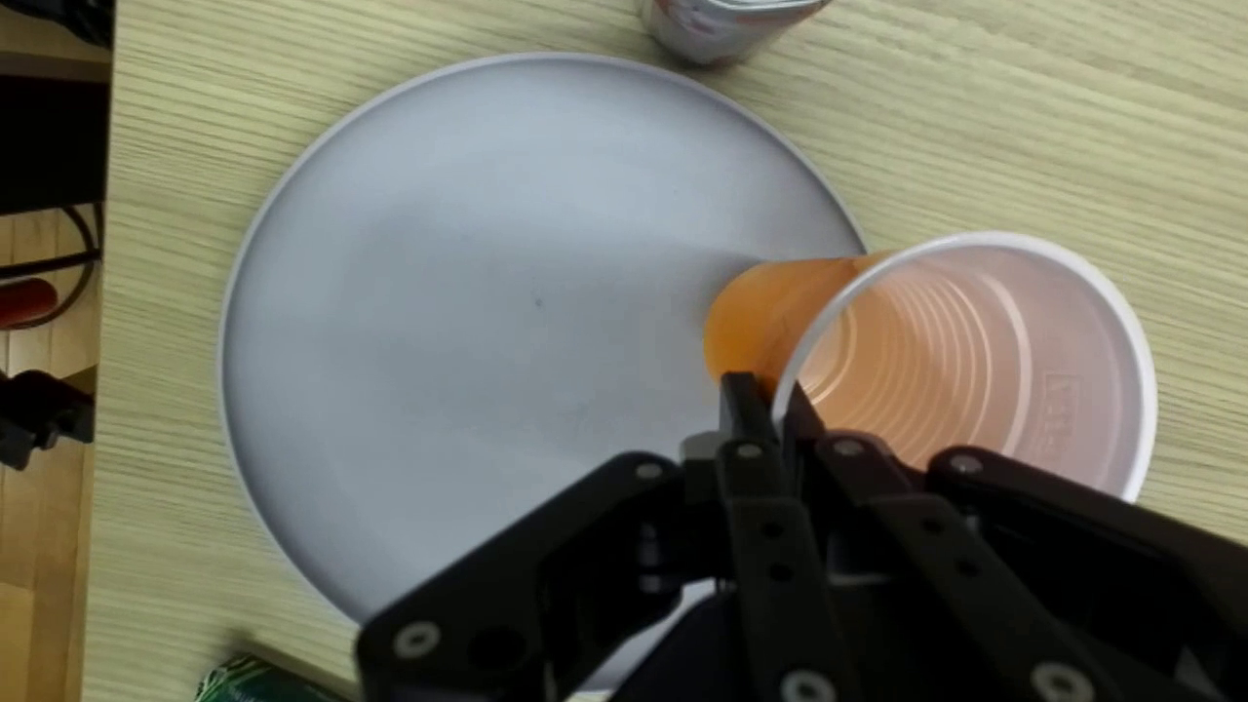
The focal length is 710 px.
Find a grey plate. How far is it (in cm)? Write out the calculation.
Pixel: (504, 232)
Opposite edges: (226, 434), (784, 139)
Span in the image = √((784 - 226)² + (434 - 139)²) = 631 px
True span ≈ 24.1 cm
Distance = focal length × true span / span in the image = 710 × 24.1 / 631 = 27.1 cm
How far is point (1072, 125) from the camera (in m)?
0.264
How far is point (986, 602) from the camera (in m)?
0.081
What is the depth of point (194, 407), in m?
0.295
